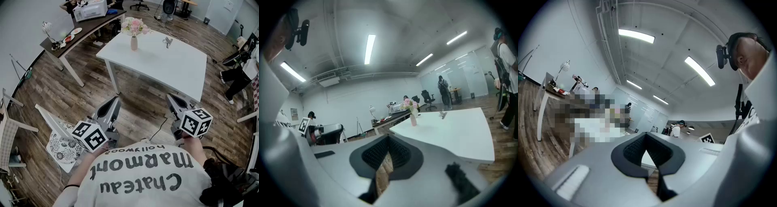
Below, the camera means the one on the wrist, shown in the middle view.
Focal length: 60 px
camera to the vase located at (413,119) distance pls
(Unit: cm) 60.3 centimeters
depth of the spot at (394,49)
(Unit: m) 2.643 meters
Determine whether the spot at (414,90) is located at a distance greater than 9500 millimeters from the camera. no
